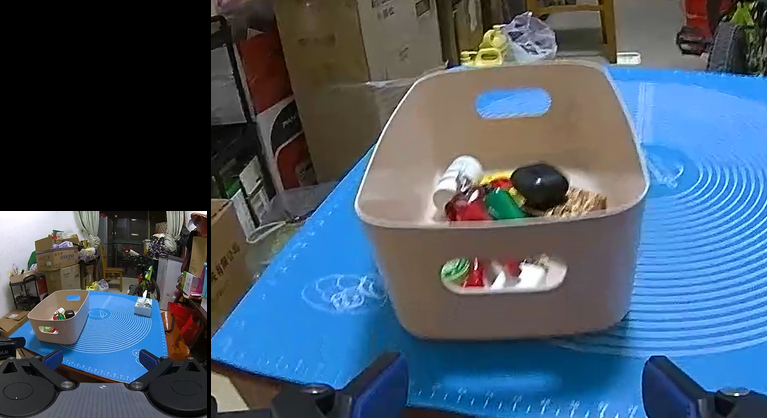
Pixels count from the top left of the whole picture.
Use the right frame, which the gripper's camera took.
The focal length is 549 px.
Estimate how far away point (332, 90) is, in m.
1.24
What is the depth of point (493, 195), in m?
0.48
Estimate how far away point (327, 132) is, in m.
1.31
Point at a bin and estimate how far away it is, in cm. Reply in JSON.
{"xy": [506, 283], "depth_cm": 38.6}
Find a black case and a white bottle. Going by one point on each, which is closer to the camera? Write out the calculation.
Black case: pixel (540, 185), depth ≈ 47.7 cm
White bottle: pixel (454, 178), depth ≈ 54.1 cm
Compare the depths: 47.7 < 54.1
Answer: black case
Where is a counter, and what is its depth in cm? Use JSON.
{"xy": [748, 260], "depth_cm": 46.7}
